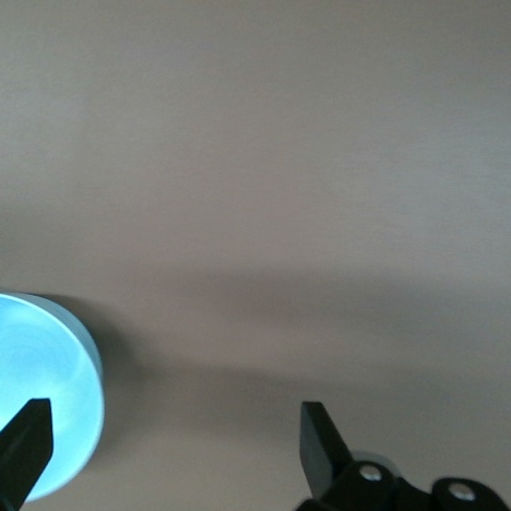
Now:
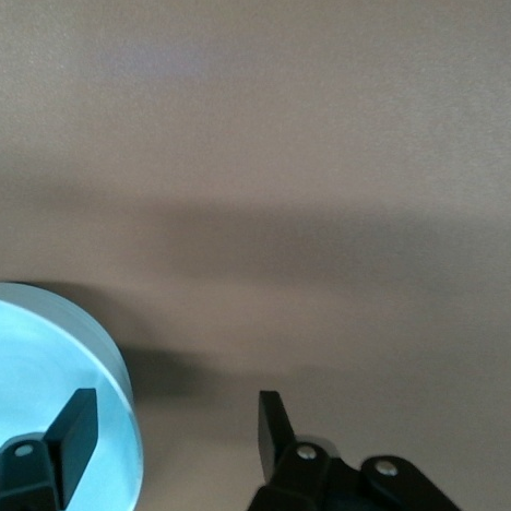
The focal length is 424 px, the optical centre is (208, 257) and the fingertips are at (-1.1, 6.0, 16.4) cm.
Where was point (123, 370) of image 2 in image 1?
[99, 361]
